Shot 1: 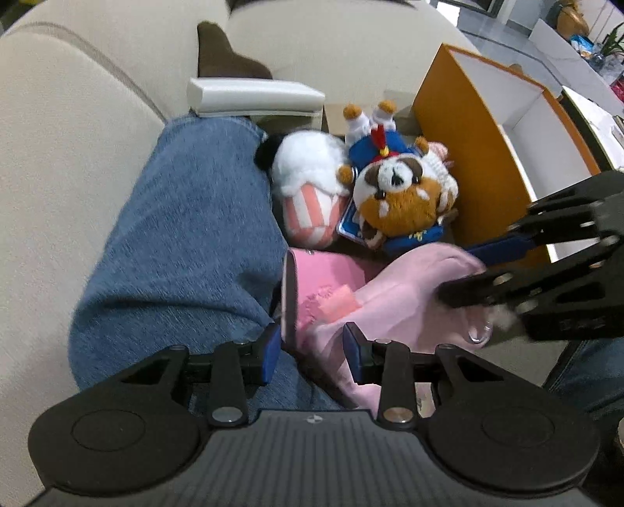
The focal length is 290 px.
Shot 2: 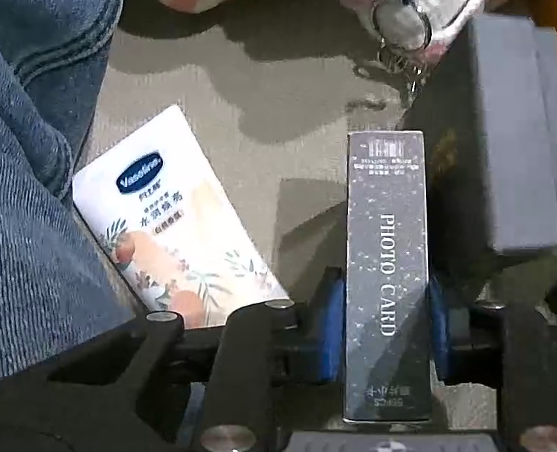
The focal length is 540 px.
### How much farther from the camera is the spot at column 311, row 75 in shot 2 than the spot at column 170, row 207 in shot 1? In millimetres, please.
48 millimetres

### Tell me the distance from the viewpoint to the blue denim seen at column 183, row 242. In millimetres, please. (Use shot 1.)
~167 millimetres

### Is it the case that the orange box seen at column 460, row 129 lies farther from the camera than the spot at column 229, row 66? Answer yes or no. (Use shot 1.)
no

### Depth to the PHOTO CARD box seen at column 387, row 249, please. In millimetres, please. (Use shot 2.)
~134 millimetres

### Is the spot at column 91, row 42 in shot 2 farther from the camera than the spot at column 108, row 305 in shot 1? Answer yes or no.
yes

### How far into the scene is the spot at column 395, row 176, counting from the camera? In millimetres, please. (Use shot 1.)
~191 millimetres

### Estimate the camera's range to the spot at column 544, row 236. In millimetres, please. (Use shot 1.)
~124 millimetres

